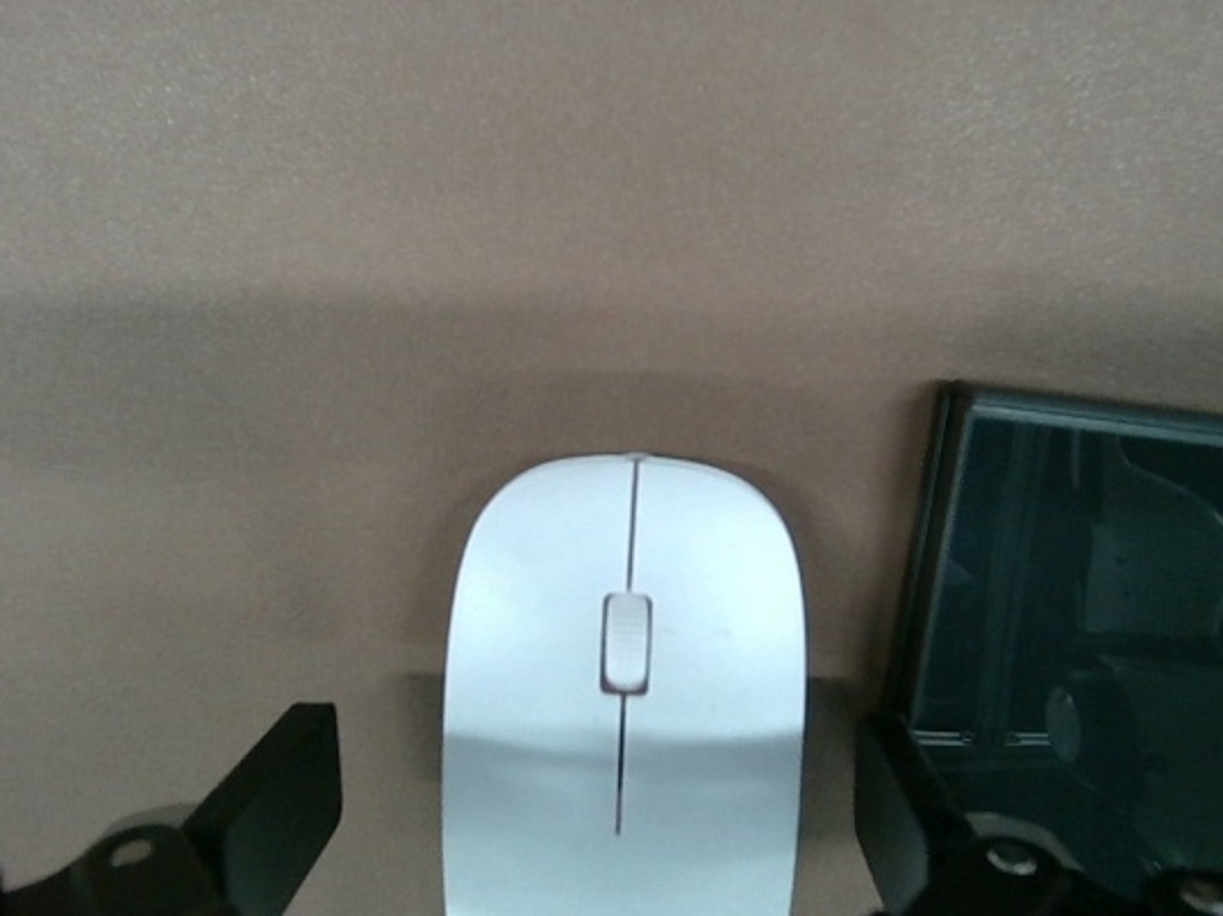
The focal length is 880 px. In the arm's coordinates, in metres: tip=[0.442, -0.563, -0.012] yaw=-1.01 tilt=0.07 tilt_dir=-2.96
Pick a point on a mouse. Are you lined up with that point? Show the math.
Mouse: at (628, 660)
Going straight down, the gripper lands at: (597, 763)
Gap right in the image ≈ 0.008 m
Gap up in the image ≈ 0.033 m
Image right, in the arm's axes = (cos(yaw), sin(yaw)) = (cos(-1.01), sin(-1.01)) = (0.532, -0.847)
Image up, in the arm's axes = (-sin(yaw), cos(yaw)) = (0.847, 0.532)
Move = gap right × image right + gap up × image up = 0.008 × (0.532, -0.847) + 0.033 × (0.847, 0.532) = (0.032, 0.011) m
Goal = tip + move = (0.442, -0.563) + (0.032, 0.011) = (0.474, -0.552) m
Distance to move = √(0.032² + 0.011²) = 0.034 m
Lined up (within 0.02 m)? 0.034 ≥ 0.02, so no
